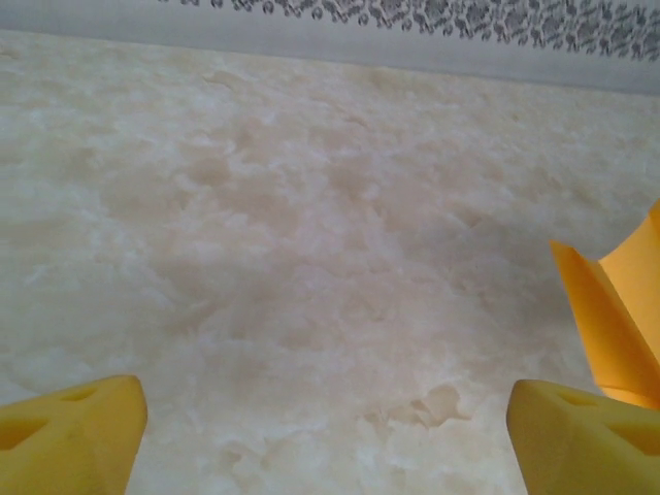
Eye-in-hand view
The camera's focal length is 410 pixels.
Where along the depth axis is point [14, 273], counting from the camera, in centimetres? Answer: 28.8 cm
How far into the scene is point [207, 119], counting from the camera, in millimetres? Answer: 415 mm
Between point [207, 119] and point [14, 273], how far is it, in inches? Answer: 8.8 in
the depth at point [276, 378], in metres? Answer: 0.283 m
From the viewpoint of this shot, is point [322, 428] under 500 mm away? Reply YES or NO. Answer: YES
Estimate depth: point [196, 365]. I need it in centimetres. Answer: 27.8 cm
